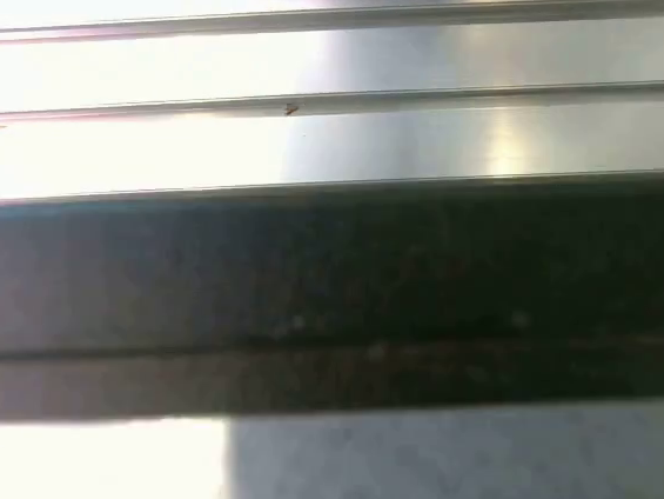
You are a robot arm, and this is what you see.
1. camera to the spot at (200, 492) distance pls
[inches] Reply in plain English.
The spot at (200, 492) has a depth from the camera of 7.3 inches.
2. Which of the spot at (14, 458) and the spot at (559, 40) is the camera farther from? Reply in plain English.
Between the spot at (14, 458) and the spot at (559, 40), the object deeper in the scene is the spot at (559, 40).
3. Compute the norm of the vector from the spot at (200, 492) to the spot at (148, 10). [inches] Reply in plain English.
The spot at (200, 492) and the spot at (148, 10) sit about 8.4 inches from each other.
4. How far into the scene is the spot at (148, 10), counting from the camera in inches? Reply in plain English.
The distance between the lens and the spot at (148, 10) is 8.3 inches.
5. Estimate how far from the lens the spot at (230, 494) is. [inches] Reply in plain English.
The photo places the spot at (230, 494) at a depth of 7.4 inches.
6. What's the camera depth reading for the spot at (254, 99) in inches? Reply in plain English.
The range from the camera to the spot at (254, 99) is 8.1 inches.
